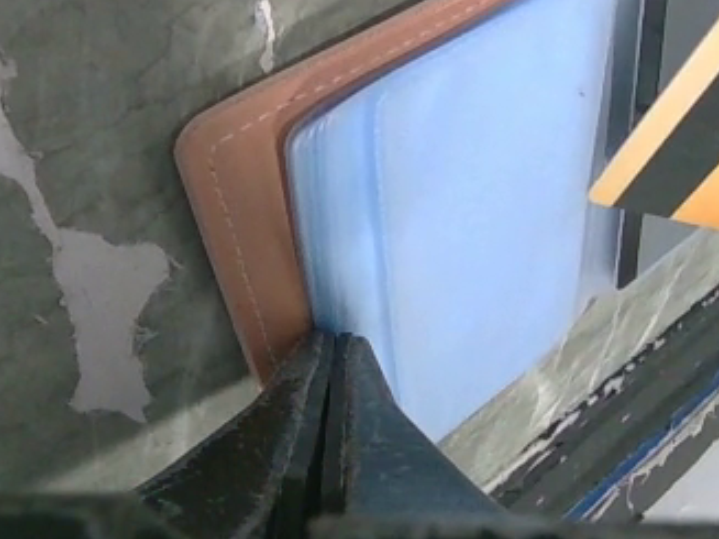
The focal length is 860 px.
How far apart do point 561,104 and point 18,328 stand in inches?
3.82

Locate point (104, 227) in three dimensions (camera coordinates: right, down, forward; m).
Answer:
(-0.034, -0.006, 0.114)

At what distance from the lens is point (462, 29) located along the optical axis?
0.430 feet

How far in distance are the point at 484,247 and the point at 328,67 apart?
0.182 feet

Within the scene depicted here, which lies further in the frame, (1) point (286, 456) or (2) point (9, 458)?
(2) point (9, 458)

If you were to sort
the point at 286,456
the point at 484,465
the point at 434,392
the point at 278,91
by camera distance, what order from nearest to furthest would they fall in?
the point at 286,456, the point at 278,91, the point at 434,392, the point at 484,465

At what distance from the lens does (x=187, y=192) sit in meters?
0.12

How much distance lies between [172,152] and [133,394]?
40 millimetres

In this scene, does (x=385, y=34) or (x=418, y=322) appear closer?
(x=385, y=34)

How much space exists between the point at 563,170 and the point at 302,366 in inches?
2.74

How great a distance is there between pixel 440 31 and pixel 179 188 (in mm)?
46

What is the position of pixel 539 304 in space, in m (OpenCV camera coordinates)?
(0.039, 0.008, 0.186)

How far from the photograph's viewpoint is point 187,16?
0.345ft

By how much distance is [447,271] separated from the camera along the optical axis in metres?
0.16

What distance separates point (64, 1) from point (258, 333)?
2.45 inches

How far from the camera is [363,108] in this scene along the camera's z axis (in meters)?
0.12

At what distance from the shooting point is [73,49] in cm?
9.8

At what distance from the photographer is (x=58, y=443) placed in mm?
128

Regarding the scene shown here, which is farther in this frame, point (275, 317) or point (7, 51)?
point (275, 317)

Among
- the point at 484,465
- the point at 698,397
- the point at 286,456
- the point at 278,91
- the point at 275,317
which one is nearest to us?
the point at 286,456

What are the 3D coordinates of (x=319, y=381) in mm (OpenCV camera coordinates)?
(-5, 15, 118)

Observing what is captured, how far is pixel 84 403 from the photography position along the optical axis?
0.13m

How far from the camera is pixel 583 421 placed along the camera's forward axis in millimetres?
264
